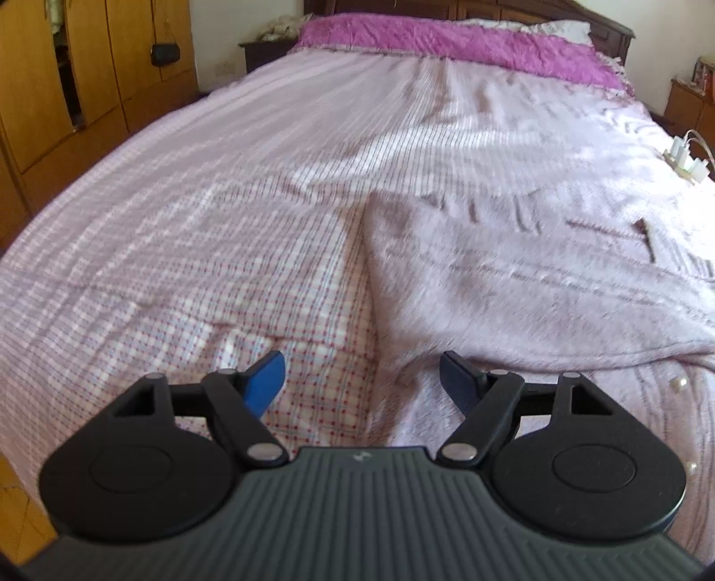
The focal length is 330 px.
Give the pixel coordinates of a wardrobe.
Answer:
[67, 80]

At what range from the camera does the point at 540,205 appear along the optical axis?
0.309m

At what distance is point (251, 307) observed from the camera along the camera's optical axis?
0.219 metres

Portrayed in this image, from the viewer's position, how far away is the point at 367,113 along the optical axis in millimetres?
534

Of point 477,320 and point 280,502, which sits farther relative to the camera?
point 477,320

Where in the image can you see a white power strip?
(686, 162)

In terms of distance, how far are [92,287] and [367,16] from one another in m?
1.584

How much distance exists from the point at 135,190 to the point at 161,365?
0.269m

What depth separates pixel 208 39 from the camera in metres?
1.869

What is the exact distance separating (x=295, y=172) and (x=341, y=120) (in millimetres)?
212

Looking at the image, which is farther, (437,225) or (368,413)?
(437,225)

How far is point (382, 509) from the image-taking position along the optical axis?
45 mm

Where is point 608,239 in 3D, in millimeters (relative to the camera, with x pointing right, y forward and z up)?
(266, 285, 37)

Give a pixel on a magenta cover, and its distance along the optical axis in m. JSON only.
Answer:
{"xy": [447, 40], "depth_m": 1.170}

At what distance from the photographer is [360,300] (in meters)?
0.222

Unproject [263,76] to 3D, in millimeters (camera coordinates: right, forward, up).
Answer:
(-268, 763, 540)

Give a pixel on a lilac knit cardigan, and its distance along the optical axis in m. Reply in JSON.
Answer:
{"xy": [513, 286], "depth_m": 0.221}

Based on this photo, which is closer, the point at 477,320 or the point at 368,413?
the point at 368,413

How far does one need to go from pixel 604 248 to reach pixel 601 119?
81.6 cm

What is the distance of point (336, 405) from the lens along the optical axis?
17.0 cm

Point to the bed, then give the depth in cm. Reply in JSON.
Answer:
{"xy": [187, 250], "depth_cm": 26.0}

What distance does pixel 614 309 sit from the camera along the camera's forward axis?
0.209 meters
